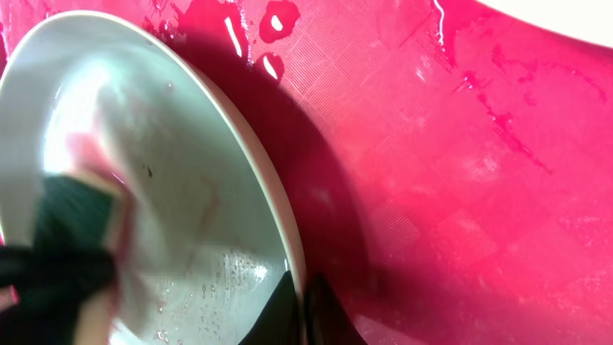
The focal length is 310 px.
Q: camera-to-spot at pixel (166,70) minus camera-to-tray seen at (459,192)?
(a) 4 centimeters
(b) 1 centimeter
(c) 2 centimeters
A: a
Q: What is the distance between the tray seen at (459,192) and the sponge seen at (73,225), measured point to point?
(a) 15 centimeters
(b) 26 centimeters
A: a
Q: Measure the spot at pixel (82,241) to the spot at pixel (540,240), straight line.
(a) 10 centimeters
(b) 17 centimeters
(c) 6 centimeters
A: b
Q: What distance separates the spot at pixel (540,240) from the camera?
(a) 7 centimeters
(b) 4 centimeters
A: a
